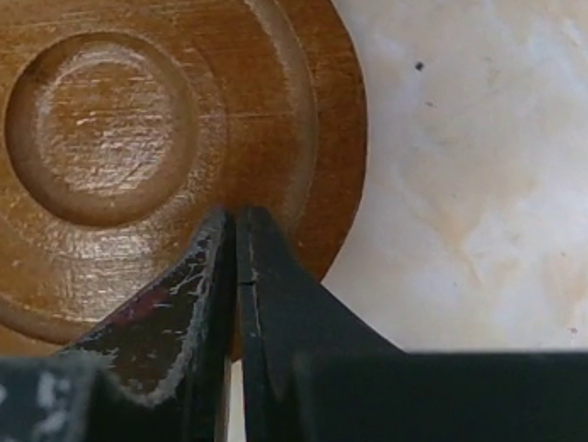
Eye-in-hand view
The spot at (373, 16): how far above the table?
Approx. 0 millimetres.
